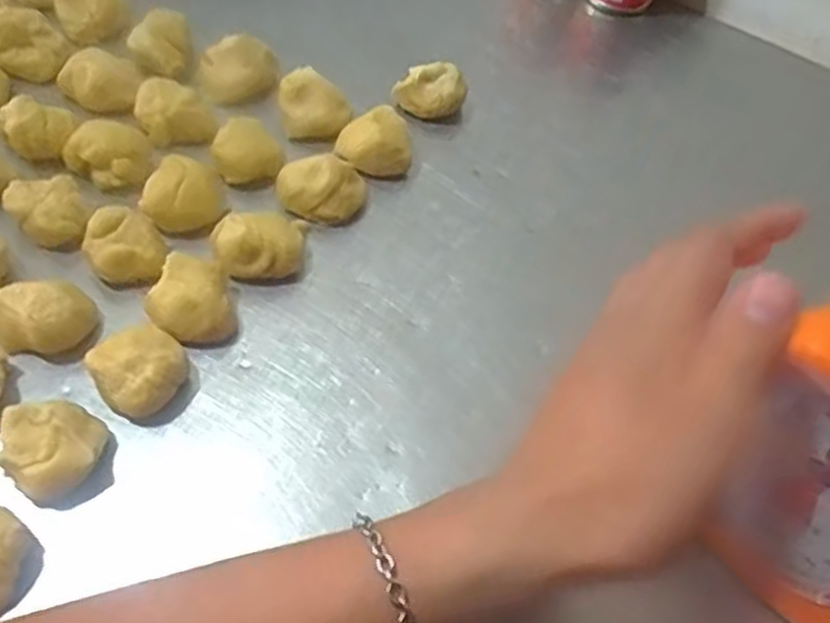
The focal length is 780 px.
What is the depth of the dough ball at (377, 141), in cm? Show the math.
Opposite edges: (334, 144), (411, 144)
True size: about 4.5 cm
Size in pixels = 411 - 334 = 77 px
Distance from the camera = focal length * true size / size in pixels = 780 * 4.5 / 77 = 45.6 cm
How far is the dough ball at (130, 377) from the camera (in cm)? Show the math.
Opposite edges: (101, 397), (176, 340)
True size: about 4.3 cm
Size in pixels = sqrt((176 - 101)^2 + (397 - 340)^2) = 94 px
Distance from the camera = focal length * true size / size in pixels = 780 * 4.3 / 94 = 35.7 cm
